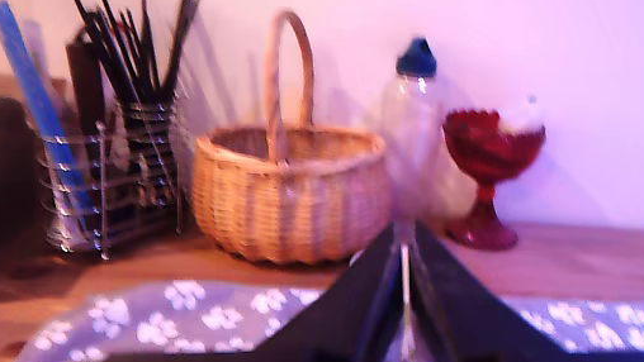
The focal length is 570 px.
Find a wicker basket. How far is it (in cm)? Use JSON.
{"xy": [284, 195], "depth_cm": 56.6}
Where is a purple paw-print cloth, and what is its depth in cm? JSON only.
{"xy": [194, 317], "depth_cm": 50.2}
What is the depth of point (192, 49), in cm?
71.2
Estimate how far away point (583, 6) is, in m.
0.719
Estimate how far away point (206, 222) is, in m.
0.610
